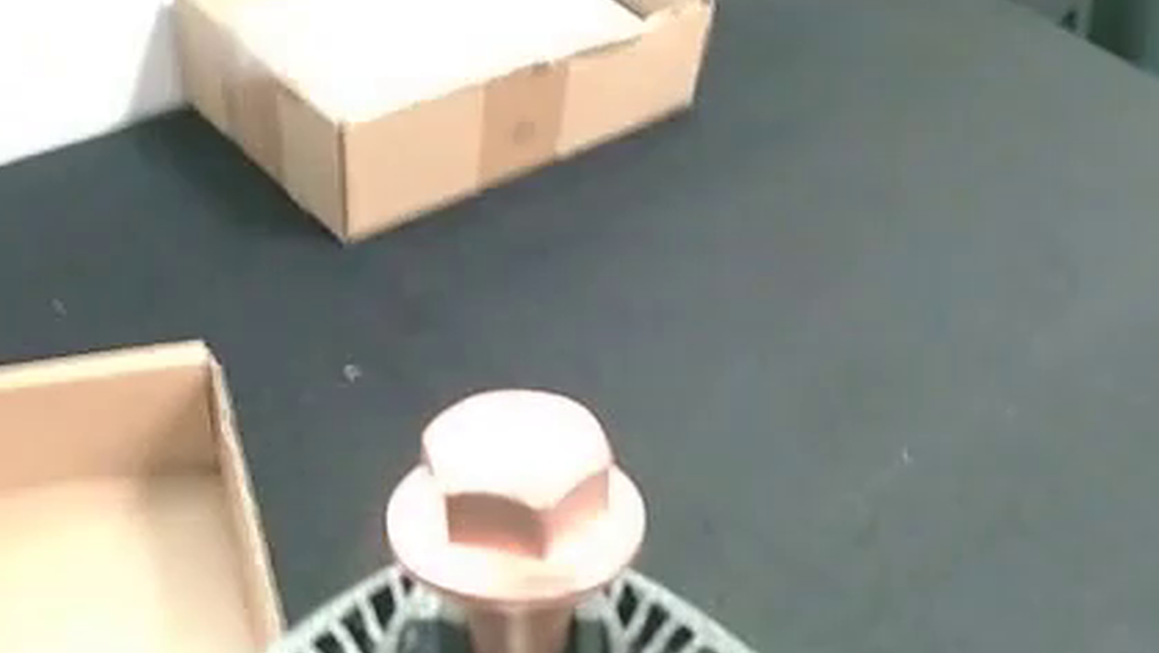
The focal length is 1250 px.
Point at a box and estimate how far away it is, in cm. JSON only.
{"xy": [360, 178], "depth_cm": 45.1}
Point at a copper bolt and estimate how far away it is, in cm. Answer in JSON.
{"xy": [515, 518], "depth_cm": 10.0}
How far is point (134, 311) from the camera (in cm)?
42.1
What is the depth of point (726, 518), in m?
0.399
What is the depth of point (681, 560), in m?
0.384
